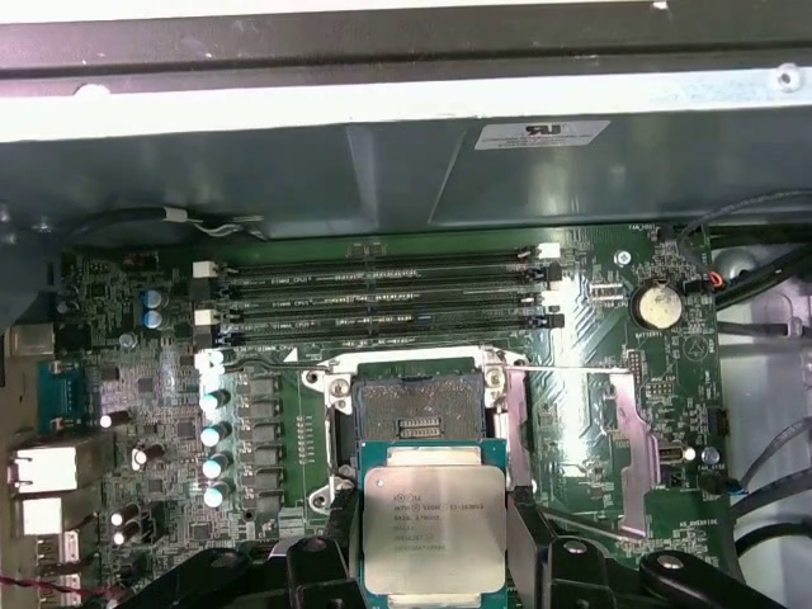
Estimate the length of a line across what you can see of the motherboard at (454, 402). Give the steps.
Physical size ≈ 30.5 cm
Edge pixels: (38, 421), (720, 391)
Apparent size = sqrt((720 - 38)^2 + (421 - 391)^2) = 683 px
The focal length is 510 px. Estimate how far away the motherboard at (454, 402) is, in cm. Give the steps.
Depth = focal length * physical size / apparent size = 510 * 30.5 / 683 = 22.8 cm
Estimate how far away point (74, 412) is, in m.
0.219
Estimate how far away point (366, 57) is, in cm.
8.0
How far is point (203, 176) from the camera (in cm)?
14.6
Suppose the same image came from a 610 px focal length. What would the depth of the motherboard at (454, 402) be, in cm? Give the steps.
Depth = focal length * physical size / apparent size = 610 * 30.5 / 683 = 27.2 cm
